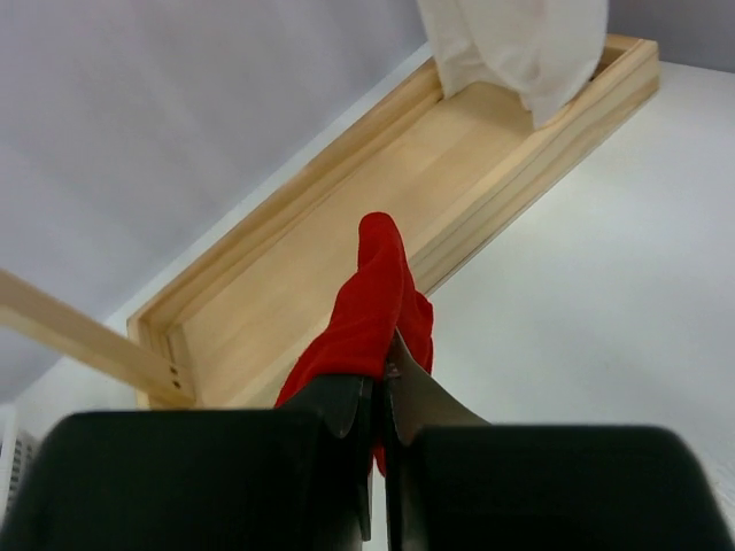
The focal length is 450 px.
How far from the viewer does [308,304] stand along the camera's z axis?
18.40 inches

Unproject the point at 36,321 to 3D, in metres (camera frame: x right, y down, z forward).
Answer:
(-0.262, 0.036, 0.344)

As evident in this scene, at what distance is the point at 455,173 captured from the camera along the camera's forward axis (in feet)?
1.556

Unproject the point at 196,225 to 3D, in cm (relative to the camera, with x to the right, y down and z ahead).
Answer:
(-27.3, -7.8, 69.1)

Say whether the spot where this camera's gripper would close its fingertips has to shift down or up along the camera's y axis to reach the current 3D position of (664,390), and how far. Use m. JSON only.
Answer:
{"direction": "down", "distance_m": 0.052}

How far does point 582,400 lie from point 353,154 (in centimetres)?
37.9

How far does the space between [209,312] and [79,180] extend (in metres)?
0.259

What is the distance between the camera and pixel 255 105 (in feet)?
2.103

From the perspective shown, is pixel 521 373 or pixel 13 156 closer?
pixel 521 373

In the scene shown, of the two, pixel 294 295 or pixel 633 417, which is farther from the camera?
pixel 294 295

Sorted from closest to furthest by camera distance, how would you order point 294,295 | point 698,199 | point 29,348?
point 698,199, point 294,295, point 29,348

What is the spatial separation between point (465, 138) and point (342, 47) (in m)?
0.284

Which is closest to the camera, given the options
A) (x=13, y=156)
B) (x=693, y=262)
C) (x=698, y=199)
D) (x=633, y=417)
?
(x=633, y=417)

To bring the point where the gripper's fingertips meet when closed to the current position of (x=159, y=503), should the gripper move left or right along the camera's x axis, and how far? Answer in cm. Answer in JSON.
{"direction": "left", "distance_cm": 1.6}

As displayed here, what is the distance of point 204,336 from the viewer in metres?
0.518

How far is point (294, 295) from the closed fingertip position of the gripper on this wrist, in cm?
34.8

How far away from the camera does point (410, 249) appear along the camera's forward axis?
37.6cm

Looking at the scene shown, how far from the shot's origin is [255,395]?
36.9 centimetres

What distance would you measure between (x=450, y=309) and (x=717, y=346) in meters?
0.184

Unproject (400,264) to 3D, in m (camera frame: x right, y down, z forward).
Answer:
(0.008, -0.003, 0.132)

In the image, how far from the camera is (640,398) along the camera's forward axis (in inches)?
10.97

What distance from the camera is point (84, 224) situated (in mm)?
616

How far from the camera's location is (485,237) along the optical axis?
0.400m

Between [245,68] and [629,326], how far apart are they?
0.564m

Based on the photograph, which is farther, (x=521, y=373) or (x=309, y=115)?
(x=309, y=115)

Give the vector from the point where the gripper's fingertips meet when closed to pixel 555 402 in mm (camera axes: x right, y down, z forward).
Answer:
(122, 66, 152)

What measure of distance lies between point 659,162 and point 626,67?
0.285 ft
